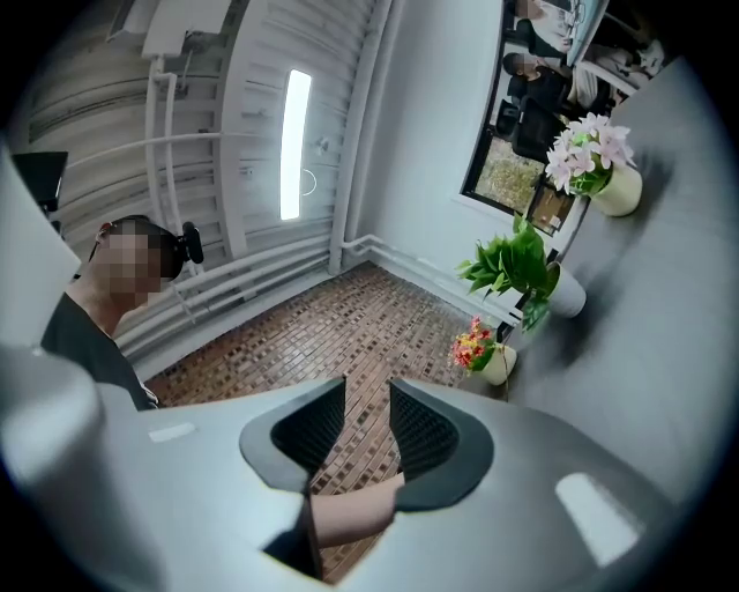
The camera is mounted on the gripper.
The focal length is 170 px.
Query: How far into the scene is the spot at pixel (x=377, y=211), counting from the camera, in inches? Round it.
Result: 90 in.
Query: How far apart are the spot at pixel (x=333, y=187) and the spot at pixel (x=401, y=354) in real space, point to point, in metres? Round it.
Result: approx 2.22 m
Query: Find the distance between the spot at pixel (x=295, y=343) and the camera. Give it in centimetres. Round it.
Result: 137 cm or so.
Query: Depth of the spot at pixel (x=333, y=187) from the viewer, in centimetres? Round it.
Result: Roughly 213 cm from the viewpoint.
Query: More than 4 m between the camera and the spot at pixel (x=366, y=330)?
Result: Nope
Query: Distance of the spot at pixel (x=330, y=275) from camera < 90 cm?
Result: Nope
